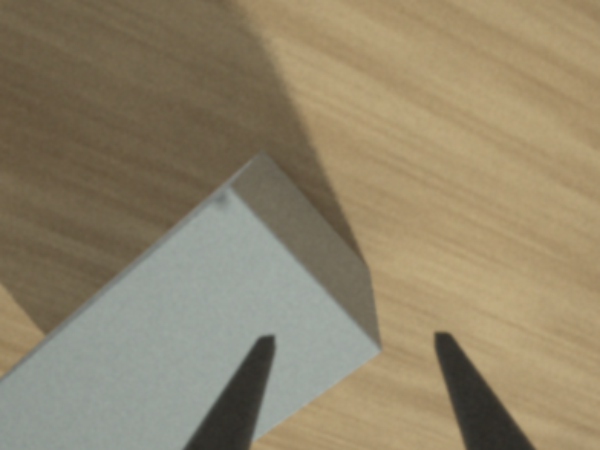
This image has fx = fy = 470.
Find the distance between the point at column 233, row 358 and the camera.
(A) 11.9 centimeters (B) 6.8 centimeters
A
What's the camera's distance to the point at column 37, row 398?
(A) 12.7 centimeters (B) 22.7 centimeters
A
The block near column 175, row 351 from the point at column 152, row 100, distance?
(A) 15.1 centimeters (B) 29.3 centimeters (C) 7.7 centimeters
C
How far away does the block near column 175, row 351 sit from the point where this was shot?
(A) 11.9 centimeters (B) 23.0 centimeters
A
